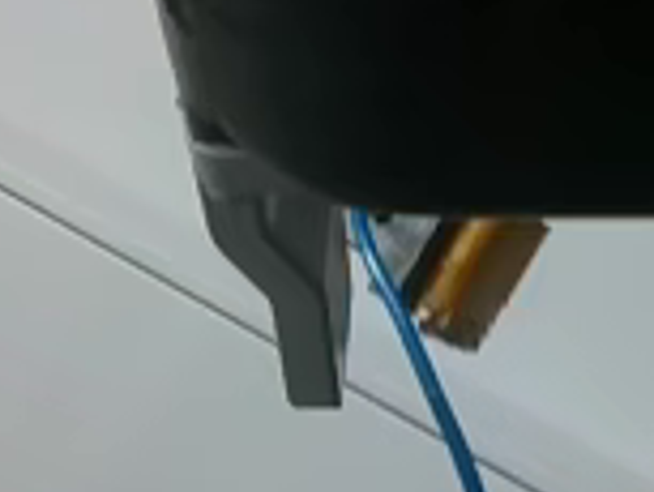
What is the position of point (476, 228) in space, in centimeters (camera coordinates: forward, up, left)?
(23.6, 0.3, -2.7)

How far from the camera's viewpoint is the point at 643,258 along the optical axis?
51.61 inches

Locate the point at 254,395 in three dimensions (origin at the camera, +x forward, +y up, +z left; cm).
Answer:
(117.2, -13.4, 6.5)

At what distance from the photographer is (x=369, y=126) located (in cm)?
9.4

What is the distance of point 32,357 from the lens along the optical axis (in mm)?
1239

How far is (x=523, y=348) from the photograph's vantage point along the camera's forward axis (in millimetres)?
1341

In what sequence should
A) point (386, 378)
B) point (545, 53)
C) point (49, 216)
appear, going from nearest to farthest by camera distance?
point (545, 53)
point (386, 378)
point (49, 216)

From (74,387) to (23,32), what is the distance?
0.461 metres

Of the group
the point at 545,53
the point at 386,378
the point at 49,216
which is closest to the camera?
the point at 545,53

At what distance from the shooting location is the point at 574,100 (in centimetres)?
9.0

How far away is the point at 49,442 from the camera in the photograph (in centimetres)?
123.1

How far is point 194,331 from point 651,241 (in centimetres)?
47.4

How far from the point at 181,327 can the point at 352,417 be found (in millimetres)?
178

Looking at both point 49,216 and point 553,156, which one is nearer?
point 553,156

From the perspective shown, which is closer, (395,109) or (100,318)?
(395,109)

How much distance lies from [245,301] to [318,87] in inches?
43.23

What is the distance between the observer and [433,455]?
1.121 metres

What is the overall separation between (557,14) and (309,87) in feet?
0.061

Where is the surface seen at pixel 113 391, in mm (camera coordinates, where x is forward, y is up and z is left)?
(1213, -134, 194)

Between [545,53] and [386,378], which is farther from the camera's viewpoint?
[386,378]

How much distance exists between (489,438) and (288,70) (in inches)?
42.18

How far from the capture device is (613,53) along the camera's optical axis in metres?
0.088

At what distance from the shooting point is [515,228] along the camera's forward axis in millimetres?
238
